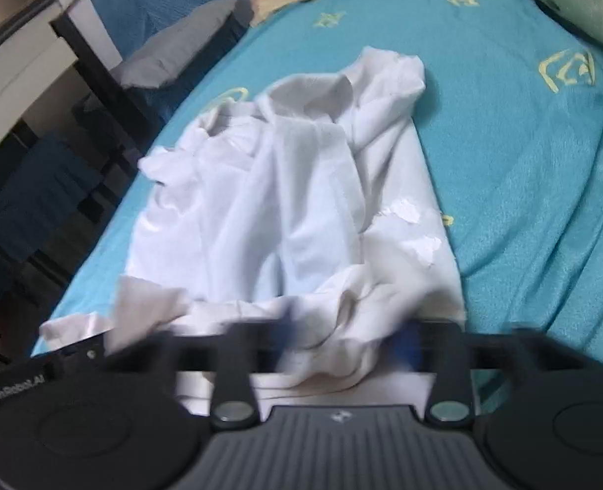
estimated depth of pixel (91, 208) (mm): 1415
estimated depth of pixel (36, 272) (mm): 1357
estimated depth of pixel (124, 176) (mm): 1509
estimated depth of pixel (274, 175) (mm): 212
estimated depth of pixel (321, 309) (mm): 127
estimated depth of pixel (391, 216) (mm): 199
